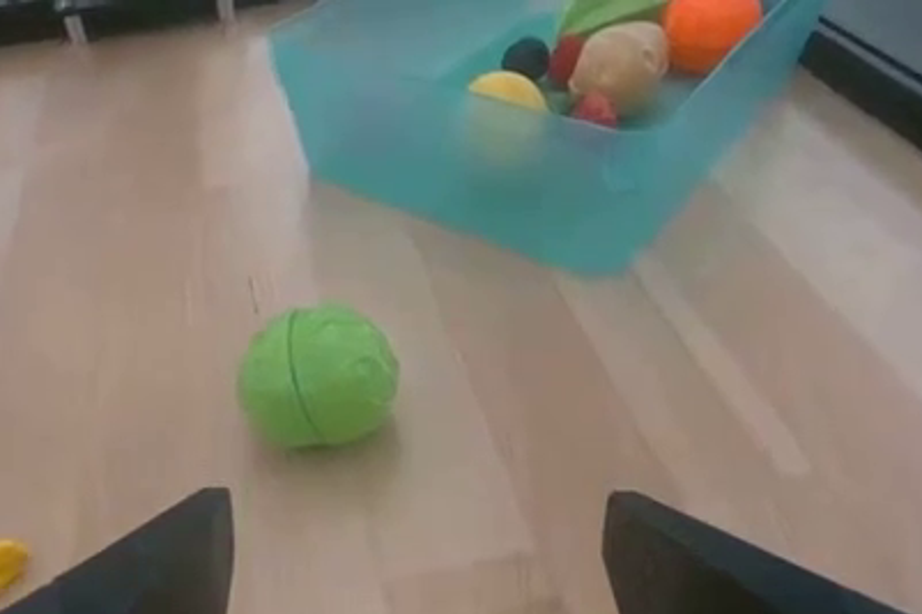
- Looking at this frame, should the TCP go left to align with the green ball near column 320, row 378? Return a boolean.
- True
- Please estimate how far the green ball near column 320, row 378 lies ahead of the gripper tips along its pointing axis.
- 5.0 inches.
